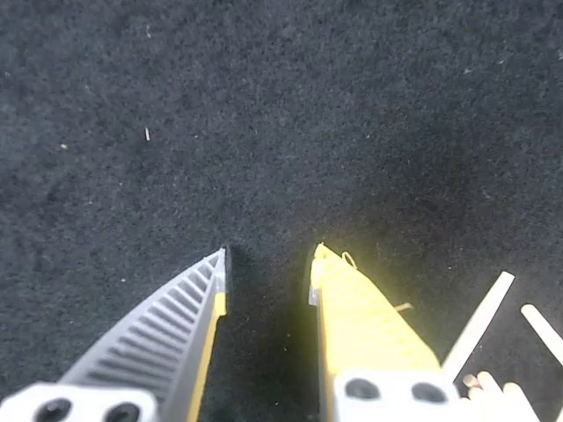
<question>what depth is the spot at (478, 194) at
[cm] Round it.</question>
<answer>About 13 cm.</answer>
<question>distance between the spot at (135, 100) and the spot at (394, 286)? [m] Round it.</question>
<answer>About 0.10 m.</answer>
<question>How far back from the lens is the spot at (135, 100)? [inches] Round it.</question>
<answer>About 4 in.</answer>
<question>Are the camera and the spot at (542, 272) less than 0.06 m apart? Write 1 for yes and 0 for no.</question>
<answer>0</answer>
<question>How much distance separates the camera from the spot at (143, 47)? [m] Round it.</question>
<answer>About 0.11 m.</answer>
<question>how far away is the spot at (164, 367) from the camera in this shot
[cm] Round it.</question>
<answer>About 8 cm.</answer>
